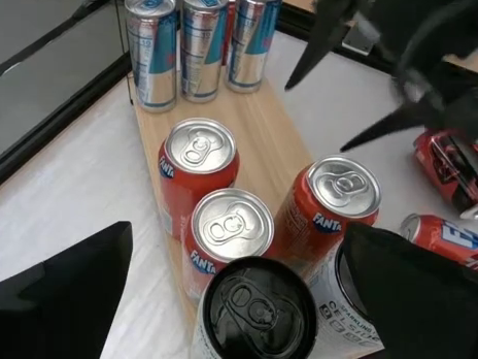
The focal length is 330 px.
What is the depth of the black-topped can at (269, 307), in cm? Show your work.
Real size ≈ 5.5 cm
Opposite edges: (199, 307), (314, 307)
Apparent size = 314 - 199 = 115 px
Depth = focal length × real size / apparent size = 330 × 5.5 / 115 = 15.8 cm
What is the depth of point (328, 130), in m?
0.50
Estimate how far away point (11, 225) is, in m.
0.38
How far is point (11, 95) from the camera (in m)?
1.72
